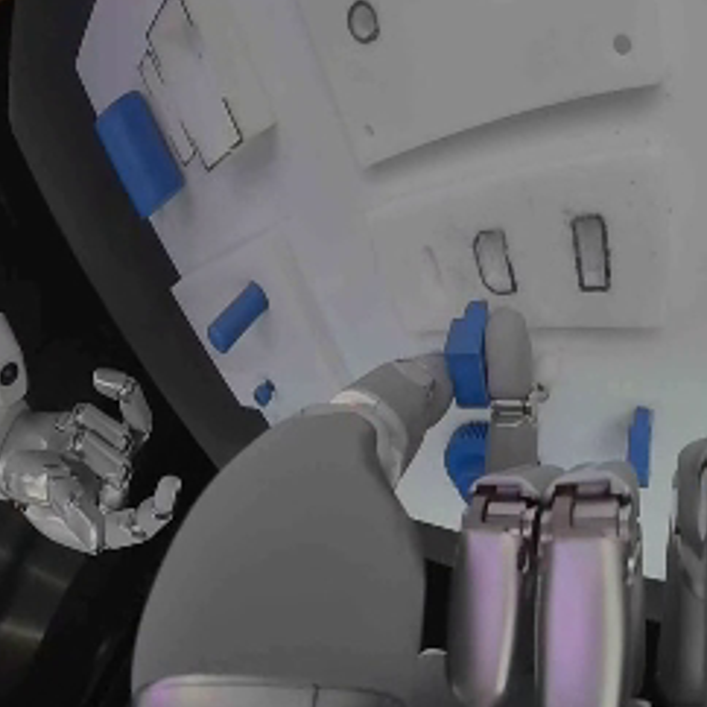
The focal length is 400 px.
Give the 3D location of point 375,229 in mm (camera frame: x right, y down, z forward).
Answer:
(8, -42, 167)

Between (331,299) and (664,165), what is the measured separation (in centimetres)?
16.5

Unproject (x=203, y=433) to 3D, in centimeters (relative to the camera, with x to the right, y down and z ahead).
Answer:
(-21.9, 8.6, 56.0)

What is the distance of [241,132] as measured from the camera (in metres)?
0.167

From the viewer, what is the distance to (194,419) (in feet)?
1.780

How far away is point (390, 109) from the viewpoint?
13.4cm

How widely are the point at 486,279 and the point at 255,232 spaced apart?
13.9 centimetres

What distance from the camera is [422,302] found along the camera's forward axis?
17.3 centimetres

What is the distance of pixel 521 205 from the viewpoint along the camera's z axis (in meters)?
0.122

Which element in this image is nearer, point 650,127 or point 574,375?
point 650,127

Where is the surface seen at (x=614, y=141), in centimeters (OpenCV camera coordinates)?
(7.4, -5.4, 9.7)

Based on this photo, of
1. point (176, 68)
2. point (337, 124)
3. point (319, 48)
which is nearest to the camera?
point (319, 48)

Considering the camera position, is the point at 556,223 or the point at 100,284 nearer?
the point at 556,223

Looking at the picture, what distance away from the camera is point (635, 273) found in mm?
106

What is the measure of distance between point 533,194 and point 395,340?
10.3cm

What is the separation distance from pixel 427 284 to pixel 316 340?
0.285 feet

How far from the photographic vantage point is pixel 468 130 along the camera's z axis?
12.7cm

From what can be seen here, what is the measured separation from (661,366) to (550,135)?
3.16 inches

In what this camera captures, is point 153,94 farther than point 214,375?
No

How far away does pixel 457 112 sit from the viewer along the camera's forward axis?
0.119 metres

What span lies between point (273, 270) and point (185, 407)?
38.7 centimetres

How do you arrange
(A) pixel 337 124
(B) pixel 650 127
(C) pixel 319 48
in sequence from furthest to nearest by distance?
(A) pixel 337 124
(C) pixel 319 48
(B) pixel 650 127

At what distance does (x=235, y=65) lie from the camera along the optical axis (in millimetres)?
161
